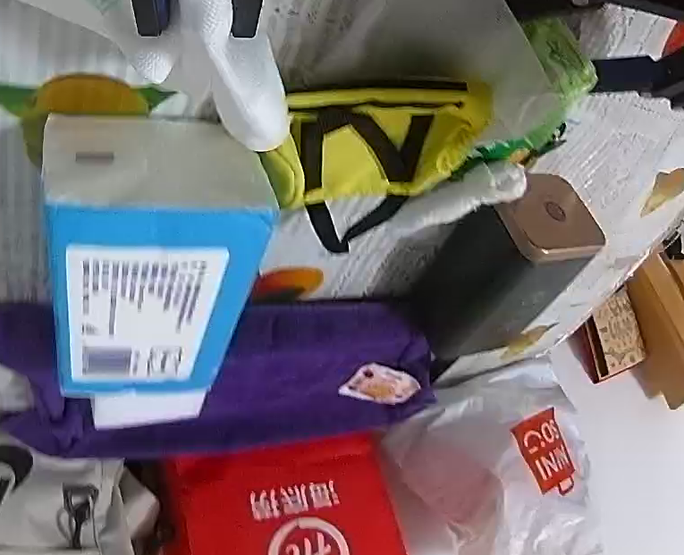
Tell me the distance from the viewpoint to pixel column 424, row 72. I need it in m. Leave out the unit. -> 0.217
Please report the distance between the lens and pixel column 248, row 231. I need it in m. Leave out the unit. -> 0.210
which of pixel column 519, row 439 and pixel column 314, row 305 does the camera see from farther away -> pixel column 519, row 439
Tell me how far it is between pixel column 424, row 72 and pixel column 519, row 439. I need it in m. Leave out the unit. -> 0.483
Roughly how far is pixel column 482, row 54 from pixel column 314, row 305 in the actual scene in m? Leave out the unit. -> 0.207
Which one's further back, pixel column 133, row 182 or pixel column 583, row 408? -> pixel column 583, row 408
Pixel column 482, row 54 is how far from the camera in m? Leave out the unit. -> 0.213
